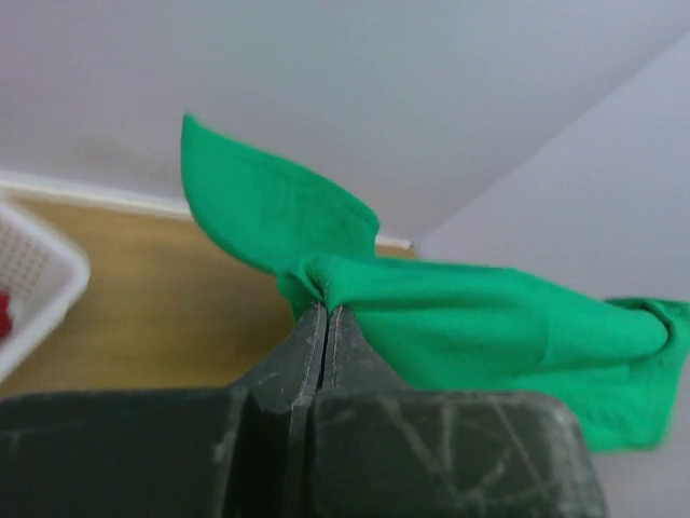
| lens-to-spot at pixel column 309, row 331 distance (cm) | 11.1 |
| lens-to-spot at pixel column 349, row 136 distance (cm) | 67.8 |
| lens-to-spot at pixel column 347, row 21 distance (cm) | 49.8 |
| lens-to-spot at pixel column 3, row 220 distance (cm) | 41.8 |
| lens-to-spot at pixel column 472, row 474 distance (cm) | 3.0 |
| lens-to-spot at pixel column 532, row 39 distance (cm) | 60.6 |
